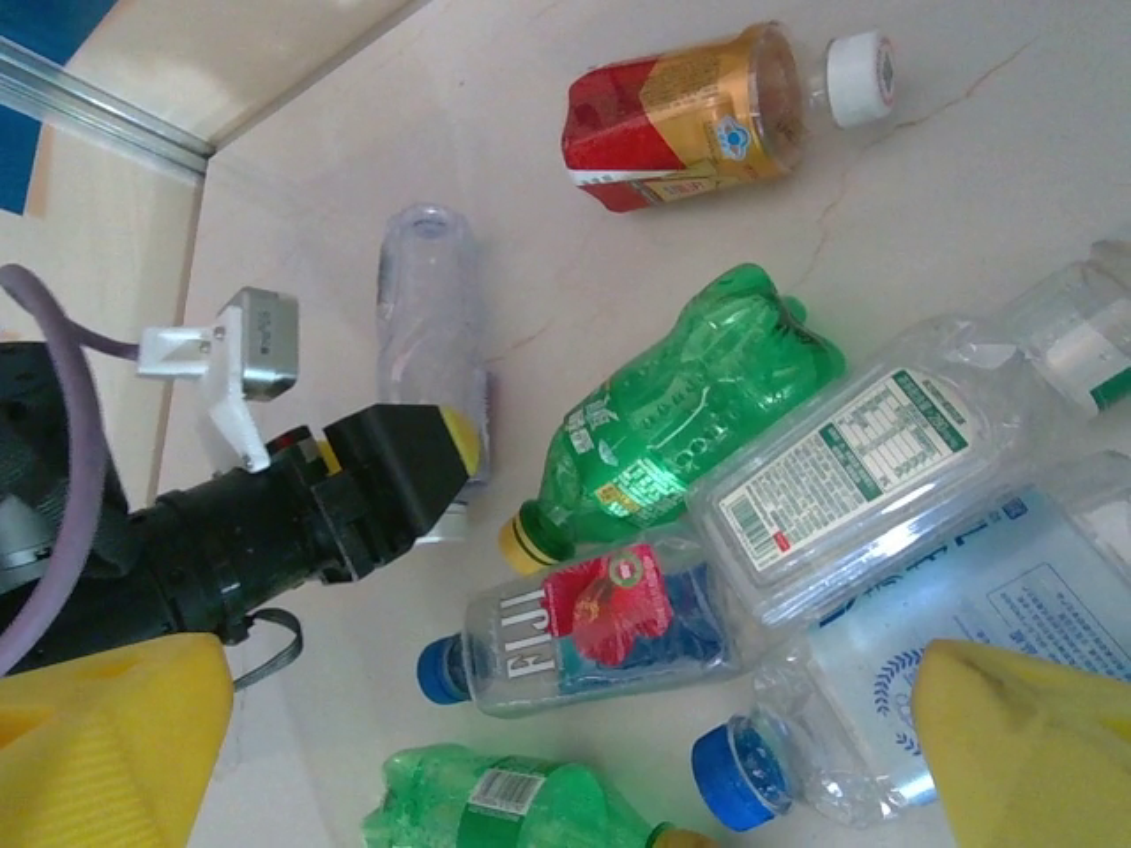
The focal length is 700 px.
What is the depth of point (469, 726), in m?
0.356
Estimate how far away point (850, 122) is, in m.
0.257
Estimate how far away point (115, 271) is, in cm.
69.6
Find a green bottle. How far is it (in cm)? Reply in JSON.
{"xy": [739, 361], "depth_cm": 23.8}
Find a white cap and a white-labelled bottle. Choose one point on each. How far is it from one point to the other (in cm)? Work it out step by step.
White cap: at (861, 62), depth: about 24.2 cm
White-labelled bottle: at (430, 295), depth: about 38.6 cm
Gap across the image: about 18.7 cm
Depth gap = 38.6 - 24.2 = 14.4 cm
Distance = sqrt(gap across the image^2 + depth gap^2) = sqrt(18.7^2 + 14.4^2) = 23.6 cm
